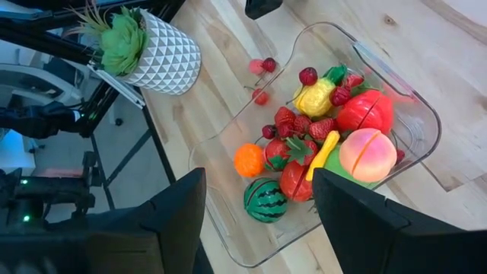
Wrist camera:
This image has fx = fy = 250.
From the fingertips, how would one move along the gripper's axes to arrive at the white pot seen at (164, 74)? Reply in plain English. 15.2 cm left, 0.2 cm up and 36.4 cm forward in the hand's frame.
Which side of the fingers is the red berry seen at (308, 74) on, and how far over? Reply in plain English. 7.1 cm right, roughly.
From the jaws, how far left or right is the red cherry seen at (269, 129)? Reply in plain English. About 2.9 cm right.
Give the straight-line distance between the small red strawberry seen at (322, 126) and the tool tip. Reply in plain English. Close to 21.3 cm.
How far should I advance the hand so its fingertips are level with the red berry seen at (308, 74)? Reply in plain English. Roughly 21.9 cm ahead of the tips.
